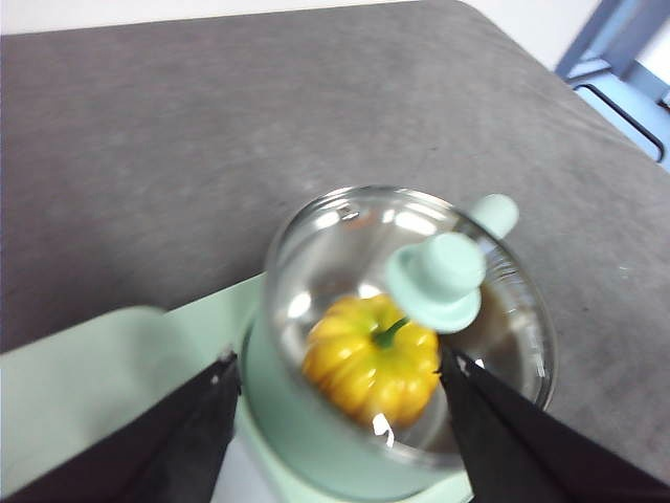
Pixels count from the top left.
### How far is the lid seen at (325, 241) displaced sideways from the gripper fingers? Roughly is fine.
It's 11 mm left.

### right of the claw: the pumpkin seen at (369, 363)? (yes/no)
yes

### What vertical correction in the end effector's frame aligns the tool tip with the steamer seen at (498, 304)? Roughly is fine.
Go 59 mm down.

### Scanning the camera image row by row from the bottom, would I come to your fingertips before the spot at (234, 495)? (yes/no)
No.

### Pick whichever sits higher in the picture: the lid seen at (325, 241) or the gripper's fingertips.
The lid seen at (325, 241) is higher in the picture.

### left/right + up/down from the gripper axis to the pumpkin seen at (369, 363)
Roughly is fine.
Shift 13 mm right and 77 mm down.

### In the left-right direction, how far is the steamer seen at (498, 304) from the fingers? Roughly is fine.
Something like 92 mm right.

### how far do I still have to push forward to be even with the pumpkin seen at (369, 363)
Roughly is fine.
117 mm from the fingertips.

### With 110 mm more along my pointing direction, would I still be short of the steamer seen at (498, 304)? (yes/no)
yes

